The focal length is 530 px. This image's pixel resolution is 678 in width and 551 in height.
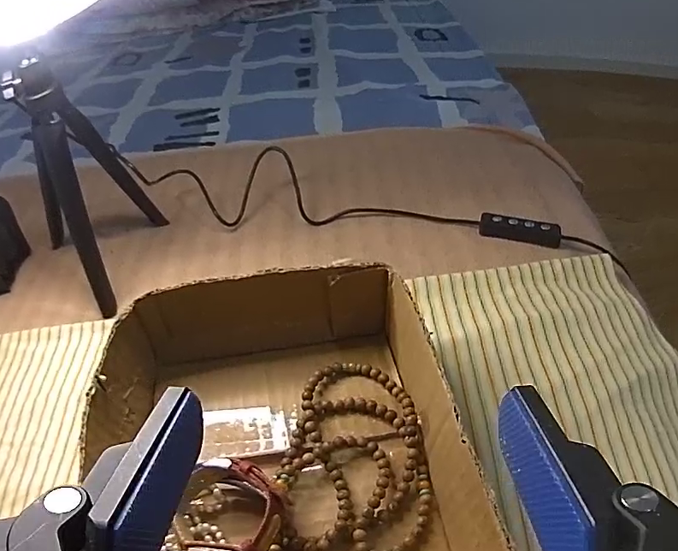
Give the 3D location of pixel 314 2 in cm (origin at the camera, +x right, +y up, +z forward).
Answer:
(-5.7, 59.6, 104.1)

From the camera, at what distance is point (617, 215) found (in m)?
0.99

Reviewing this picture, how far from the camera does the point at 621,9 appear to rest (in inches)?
55.26

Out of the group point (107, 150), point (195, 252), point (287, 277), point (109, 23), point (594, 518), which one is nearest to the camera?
point (594, 518)

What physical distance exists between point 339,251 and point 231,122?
309 mm

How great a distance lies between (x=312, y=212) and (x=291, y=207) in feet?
0.07

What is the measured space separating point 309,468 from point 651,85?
179.6cm

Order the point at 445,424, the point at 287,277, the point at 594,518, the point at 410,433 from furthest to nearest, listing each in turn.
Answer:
the point at 287,277 > the point at 410,433 > the point at 445,424 > the point at 594,518

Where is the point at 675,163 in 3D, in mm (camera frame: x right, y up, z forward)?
(857, 279, 1125)

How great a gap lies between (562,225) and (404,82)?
0.37 meters

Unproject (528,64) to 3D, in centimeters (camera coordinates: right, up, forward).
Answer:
(62.8, 69.5, 156.4)

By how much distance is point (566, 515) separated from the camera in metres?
0.08

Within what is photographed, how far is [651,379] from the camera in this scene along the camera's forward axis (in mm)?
296

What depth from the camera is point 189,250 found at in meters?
0.43

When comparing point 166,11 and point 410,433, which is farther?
point 166,11

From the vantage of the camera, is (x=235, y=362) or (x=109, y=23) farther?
(x=109, y=23)

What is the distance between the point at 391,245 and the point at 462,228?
6.5 cm

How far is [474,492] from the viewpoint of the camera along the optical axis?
0.688 feet

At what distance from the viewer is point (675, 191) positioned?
103.7 centimetres

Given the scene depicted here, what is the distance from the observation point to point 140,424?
0.28m

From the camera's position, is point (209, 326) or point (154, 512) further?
point (209, 326)

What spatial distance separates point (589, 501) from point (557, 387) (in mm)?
245

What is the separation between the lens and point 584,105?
53.69 inches
